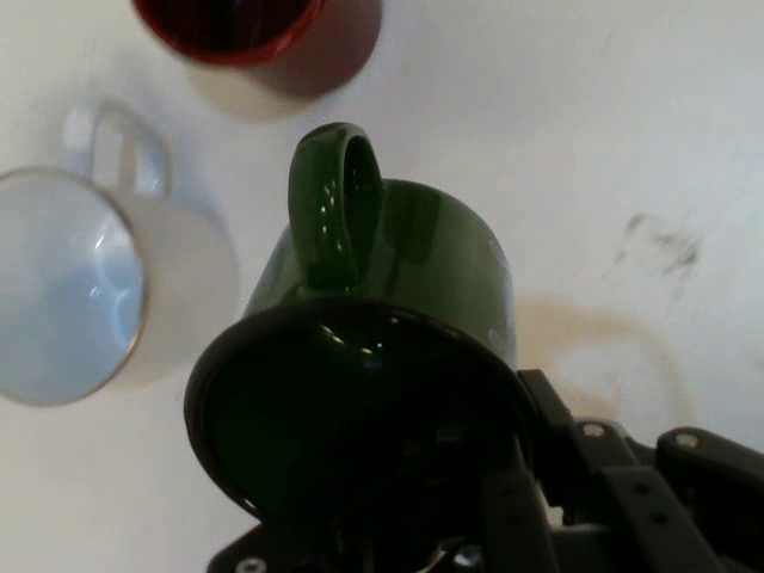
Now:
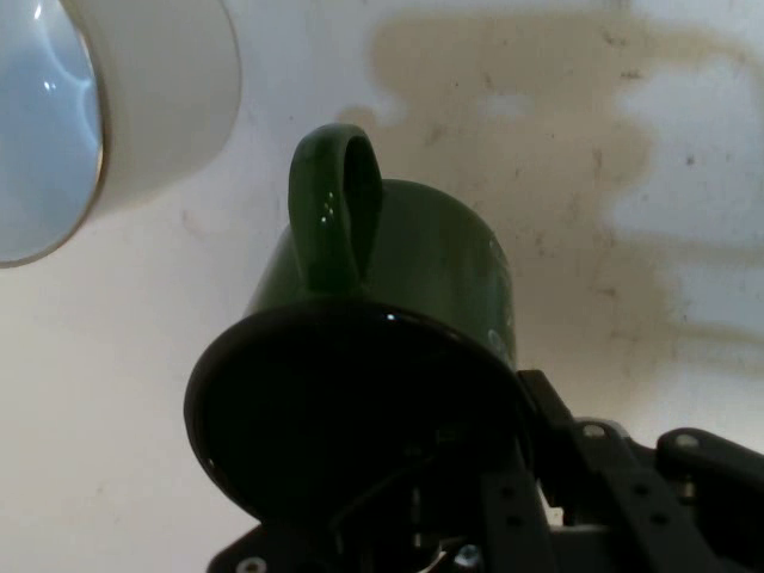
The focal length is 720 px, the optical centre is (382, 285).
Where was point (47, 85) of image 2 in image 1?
[93, 291]
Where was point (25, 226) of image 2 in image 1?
[60, 386]
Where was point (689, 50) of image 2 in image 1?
[542, 309]
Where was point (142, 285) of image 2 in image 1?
[128, 455]
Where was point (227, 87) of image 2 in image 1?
[225, 305]
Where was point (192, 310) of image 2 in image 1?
[165, 479]
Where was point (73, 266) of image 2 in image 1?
[75, 435]
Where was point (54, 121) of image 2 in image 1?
[92, 318]
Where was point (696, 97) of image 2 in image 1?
[548, 340]
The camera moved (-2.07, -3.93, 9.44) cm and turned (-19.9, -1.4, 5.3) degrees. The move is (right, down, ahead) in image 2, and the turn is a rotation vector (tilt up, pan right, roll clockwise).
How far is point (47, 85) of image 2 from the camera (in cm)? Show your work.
Match in image 1: (93, 291)
Lens distortion: small
Corrected for the turn = (93, 291) rotated by (19.9, 1.4, -5.3) degrees = (89, 61)
Parallax in x = 89 − 47 = 42 px
Pixels from centre = 89 − 382 = -293 px
Depth = (focal length × move right − pixels from centre × move ahead) / parallax = (720 × (-2.07) − (-293) × 9.44) / 42 = (-1490.4 − (-2765.92)) / 42 = 1275.52 / 42 = 30.4 cm
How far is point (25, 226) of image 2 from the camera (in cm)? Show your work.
Match in image 1: (60, 386)
Lens distortion: small
Corrected for the turn = (60, 386) rotated by (19.9, 1.4, -5.3) degrees = (78, 162)
Parallax in y = 162 − 226 = -64 px
Pixels from centre = 162 − 285 = -123 px
Depth = (focal length × move down − pixels from centre × move ahead) / parallax = (720 × (-3.93) − (-123) × 9.44) / (-64) = (-2829.6 − (-1161.12)) / (-64) = -1668.48 / (-64) = 26.1 cm
